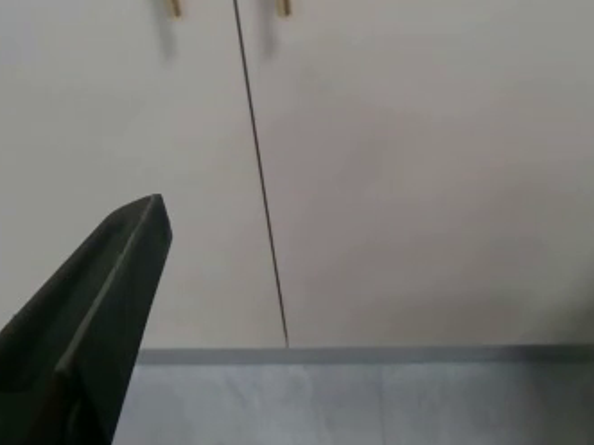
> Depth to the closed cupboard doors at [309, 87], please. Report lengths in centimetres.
approximately 51cm
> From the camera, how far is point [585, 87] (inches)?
approximately 19in
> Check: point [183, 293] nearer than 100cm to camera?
yes
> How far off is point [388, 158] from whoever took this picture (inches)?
approximately 22in
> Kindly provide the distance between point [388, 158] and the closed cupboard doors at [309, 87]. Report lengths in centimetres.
approximately 11cm
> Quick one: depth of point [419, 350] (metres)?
approximately 0.88m
